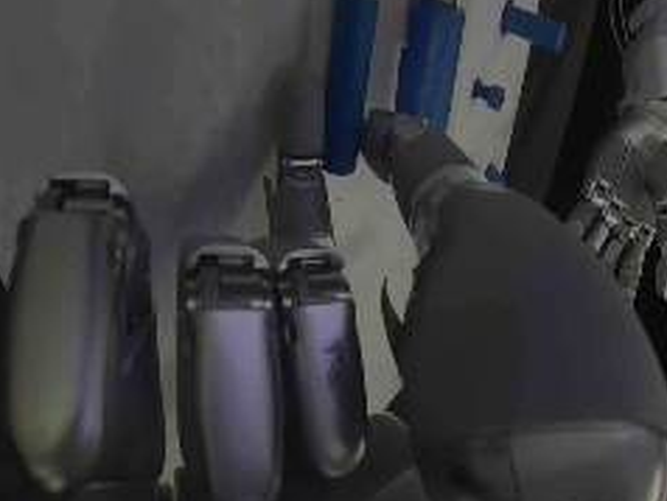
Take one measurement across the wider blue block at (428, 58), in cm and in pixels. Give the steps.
Actual span ≈ 2.5 cm
Edge pixels: (400, 54), (459, 63)
Apparent span = sqrt((459 - 400)^2 + (63 - 54)^2) = 60 px
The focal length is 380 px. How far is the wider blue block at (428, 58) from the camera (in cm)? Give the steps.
Depth = focal length * actual span / apparent span = 380 * 2.5 / 60 = 15.8 cm
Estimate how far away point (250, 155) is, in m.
0.13
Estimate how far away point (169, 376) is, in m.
0.13
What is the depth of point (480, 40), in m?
0.23
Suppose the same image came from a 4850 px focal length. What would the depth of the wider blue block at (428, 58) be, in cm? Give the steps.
Depth = focal length * actual span / apparent span = 4850 * 2.5 / 60 = 202.1 cm
